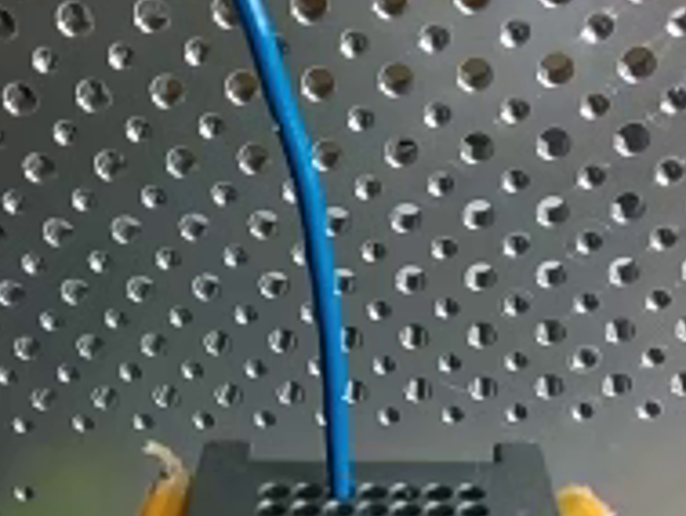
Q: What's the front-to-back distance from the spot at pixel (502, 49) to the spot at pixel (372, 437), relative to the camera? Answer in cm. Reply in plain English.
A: Roughly 6.9 cm.
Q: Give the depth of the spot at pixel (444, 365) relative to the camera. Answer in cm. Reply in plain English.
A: About 33.2 cm from the camera.
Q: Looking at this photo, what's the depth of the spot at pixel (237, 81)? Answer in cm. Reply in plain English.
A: It's about 29.2 cm away.
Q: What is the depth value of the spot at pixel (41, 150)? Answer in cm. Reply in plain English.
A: Approximately 30.5 cm.
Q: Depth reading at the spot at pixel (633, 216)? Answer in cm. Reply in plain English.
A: That's 30.1 cm.
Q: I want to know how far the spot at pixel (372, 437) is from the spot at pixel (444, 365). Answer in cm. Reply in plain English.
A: Just about 3.7 cm.
